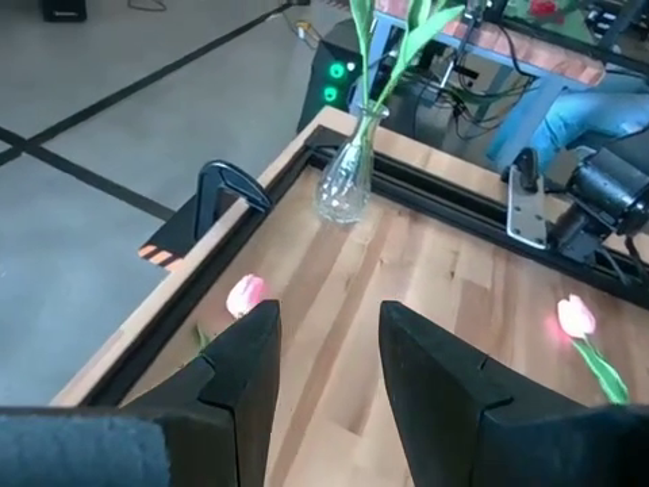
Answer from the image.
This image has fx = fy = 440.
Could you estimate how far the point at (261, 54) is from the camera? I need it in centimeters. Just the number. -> 300
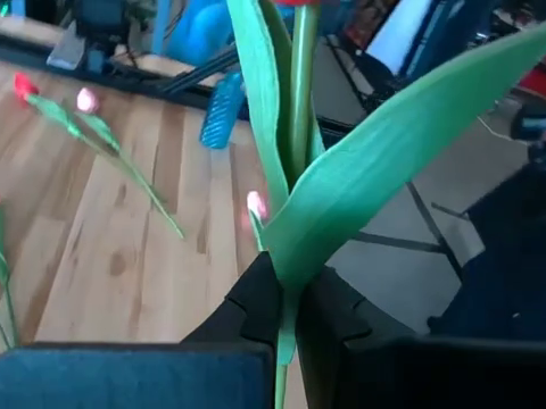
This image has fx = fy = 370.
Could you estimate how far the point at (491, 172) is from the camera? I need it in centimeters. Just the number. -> 333
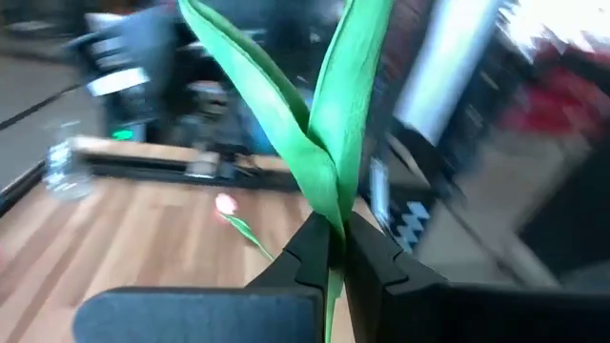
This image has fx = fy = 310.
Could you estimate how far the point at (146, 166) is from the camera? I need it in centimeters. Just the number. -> 72
